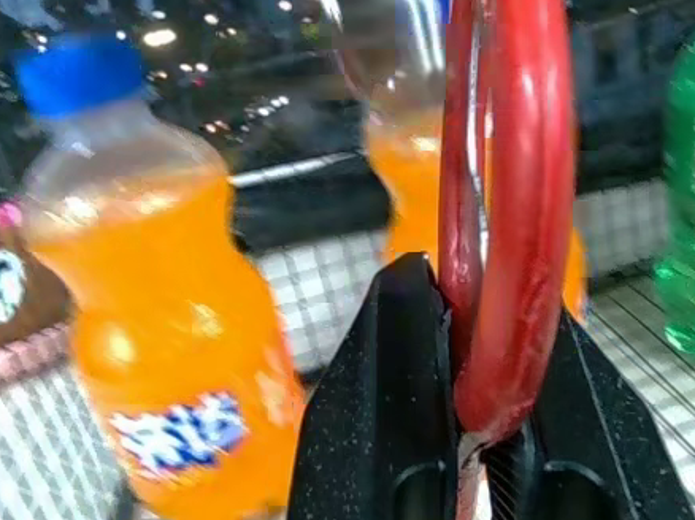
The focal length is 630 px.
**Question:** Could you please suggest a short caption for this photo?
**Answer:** A black gripper holds a glossy red object in front of bottles of orange drink.

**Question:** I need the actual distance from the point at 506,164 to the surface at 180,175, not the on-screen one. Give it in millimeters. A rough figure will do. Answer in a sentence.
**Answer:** The straight-line distance between the point at 506,164 and the surface at 180,175 is 135 millimetres.

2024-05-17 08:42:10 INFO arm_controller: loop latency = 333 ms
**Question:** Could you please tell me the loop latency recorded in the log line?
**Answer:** 333 ms

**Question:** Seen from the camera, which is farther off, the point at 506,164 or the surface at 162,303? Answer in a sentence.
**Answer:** Depth comparison of the point at 506,164 and the surface at 162,303: the farther is the surface at 162,303.

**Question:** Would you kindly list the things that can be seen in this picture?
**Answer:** In view are a black gripper, a shiny red looped object, bottles of orange liquid, part of a green bottle, part of a brown item at the left edge, and a light grid-patterned surface.

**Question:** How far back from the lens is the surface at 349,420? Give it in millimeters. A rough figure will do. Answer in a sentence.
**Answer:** The estimated depth of the surface at 349,420 from the camera is 64 millimetres.

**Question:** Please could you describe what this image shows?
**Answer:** It shows a blurry close-up of black gripper jaws around a glossy red looped object, with bottles of orange drink and part of a green bottle on a pale grid-patterned surface behind it, and bright spots of light against a dark background.

